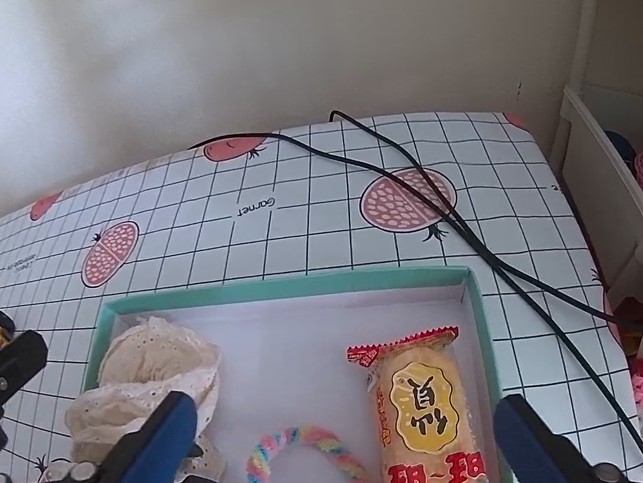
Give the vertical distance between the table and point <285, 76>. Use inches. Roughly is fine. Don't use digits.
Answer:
one inch
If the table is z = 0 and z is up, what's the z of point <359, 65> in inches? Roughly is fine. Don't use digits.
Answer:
one inch
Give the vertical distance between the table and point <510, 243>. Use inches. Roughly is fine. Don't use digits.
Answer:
zero inches
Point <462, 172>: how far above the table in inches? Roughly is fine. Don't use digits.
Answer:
zero inches
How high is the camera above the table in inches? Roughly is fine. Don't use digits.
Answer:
seven inches
